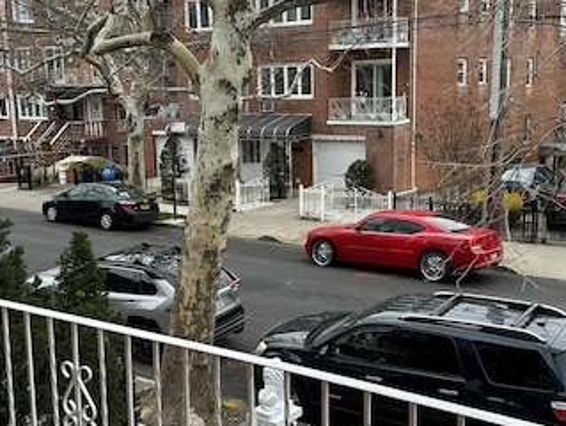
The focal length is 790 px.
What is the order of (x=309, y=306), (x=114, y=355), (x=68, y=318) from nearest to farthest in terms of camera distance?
(x=68, y=318) < (x=114, y=355) < (x=309, y=306)

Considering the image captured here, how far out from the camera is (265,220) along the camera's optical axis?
970 inches

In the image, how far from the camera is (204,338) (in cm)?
974

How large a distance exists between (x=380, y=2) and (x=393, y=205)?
919 centimetres

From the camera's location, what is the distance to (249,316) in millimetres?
14375

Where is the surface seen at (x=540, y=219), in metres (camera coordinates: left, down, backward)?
(-6.81, 0.17, -21.00)

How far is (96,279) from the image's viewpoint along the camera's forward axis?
7750 mm

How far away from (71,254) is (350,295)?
8.75 metres

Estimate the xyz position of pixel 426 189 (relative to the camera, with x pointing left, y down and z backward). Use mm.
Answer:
(-5131, -846, -28335)

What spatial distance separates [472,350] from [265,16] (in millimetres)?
4500

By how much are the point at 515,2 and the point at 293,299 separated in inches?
303

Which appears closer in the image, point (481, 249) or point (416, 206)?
point (481, 249)

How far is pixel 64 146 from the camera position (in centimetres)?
3984

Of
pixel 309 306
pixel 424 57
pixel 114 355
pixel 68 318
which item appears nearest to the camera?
pixel 68 318

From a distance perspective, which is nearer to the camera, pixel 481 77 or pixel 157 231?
pixel 157 231

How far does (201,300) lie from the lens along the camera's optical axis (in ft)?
31.8

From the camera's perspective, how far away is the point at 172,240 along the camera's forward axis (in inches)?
887

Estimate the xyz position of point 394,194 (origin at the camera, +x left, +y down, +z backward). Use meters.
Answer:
(-3.50, -0.58, -24.83)

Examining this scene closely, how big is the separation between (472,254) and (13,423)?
13644 mm

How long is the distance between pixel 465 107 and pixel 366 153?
387cm

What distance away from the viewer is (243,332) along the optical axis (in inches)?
532

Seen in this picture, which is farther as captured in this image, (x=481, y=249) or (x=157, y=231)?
(x=157, y=231)

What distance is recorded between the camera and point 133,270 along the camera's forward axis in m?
12.6
